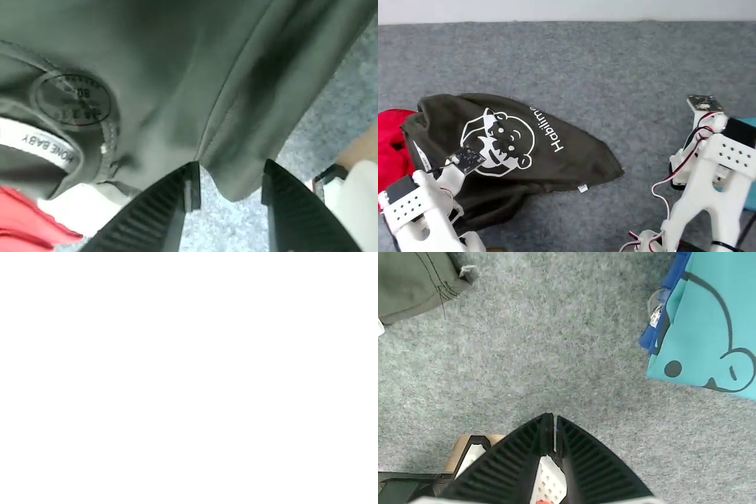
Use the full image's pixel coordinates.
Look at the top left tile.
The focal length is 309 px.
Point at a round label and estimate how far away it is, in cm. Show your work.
Position in the image: (72, 97)
Opposite edges: (59, 122), (89, 78)
Span in pixels = sqrt((89 - 59)^2 + (122 - 78)^2) = 53 px
Real span: about 2.3 cm
Distance = focal length * real span / span in pixels = 309 * 2.3 / 53 = 13.4 cm
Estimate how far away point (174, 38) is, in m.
0.142
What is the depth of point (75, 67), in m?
0.139
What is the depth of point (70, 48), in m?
0.135
